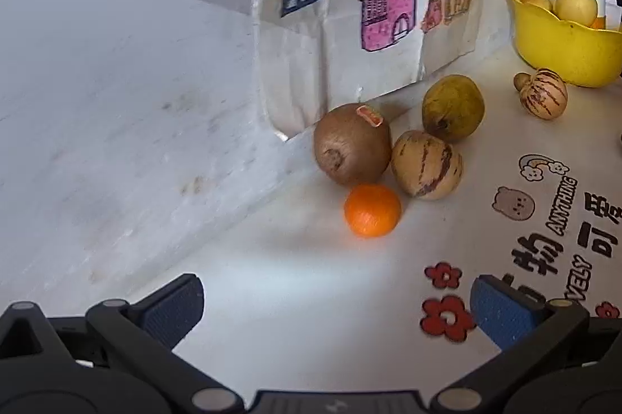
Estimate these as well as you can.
grip width for the small orange	1.4 inches
camera depth of the striped melon near [544, 95]	15.4 inches
